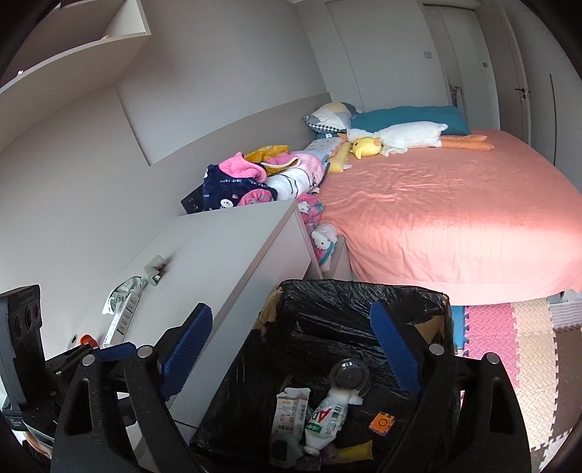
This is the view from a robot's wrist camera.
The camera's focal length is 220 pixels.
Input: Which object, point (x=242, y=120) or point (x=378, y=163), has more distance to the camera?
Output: point (x=378, y=163)
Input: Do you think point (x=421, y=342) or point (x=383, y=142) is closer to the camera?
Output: point (x=421, y=342)
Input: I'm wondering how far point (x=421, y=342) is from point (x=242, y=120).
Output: 1225 mm
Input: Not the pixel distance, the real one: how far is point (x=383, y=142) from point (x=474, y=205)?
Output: 841 mm
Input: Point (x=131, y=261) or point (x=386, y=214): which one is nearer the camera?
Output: point (x=131, y=261)
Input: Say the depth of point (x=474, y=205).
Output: 667 mm
